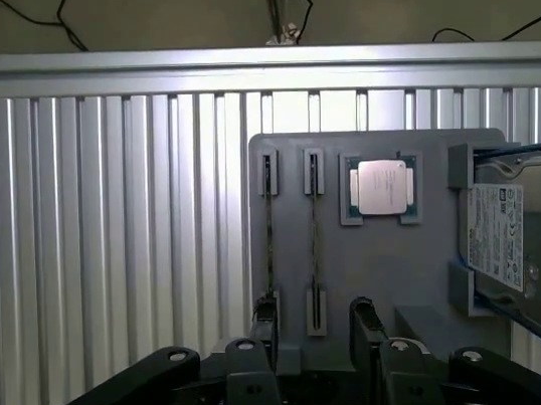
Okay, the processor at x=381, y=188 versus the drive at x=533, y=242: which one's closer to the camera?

drive

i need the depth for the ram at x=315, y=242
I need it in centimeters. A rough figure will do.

32

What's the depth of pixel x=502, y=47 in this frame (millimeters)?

314

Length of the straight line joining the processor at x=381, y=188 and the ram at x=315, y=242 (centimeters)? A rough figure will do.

7

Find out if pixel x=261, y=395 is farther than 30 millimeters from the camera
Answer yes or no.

yes

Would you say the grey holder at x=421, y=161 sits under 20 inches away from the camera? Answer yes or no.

yes

